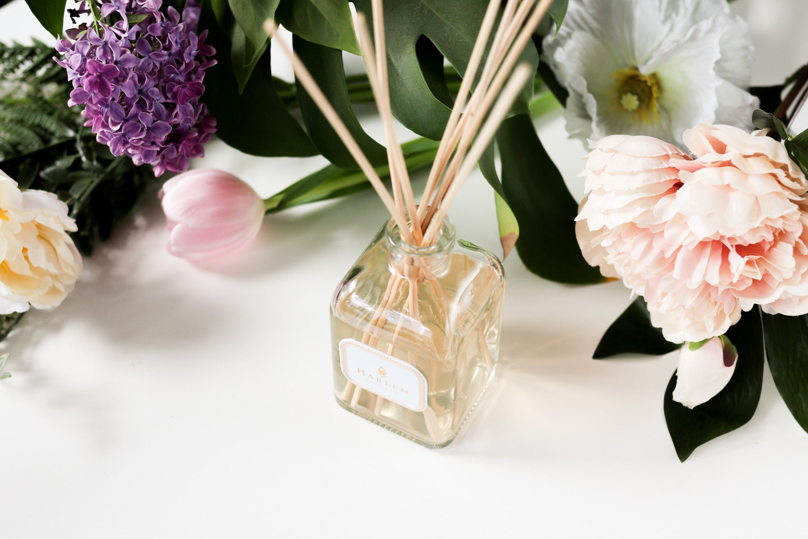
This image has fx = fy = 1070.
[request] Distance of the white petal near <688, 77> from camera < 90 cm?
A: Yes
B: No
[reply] A
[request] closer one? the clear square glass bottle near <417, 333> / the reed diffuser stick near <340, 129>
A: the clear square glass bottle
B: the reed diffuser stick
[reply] B
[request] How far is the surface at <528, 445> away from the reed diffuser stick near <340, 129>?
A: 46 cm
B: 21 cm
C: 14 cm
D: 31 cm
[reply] B
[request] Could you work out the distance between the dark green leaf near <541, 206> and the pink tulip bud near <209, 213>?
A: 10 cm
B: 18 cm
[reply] B
